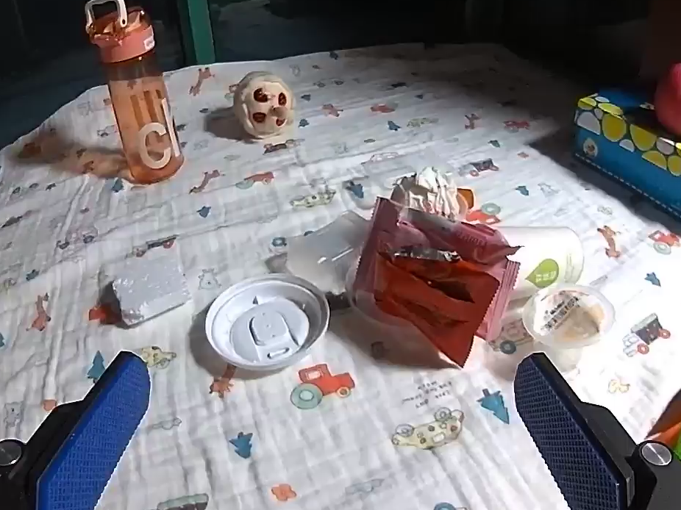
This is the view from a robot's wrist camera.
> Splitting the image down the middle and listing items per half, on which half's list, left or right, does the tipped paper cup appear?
Right
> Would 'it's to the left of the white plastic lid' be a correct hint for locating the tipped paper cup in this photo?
No
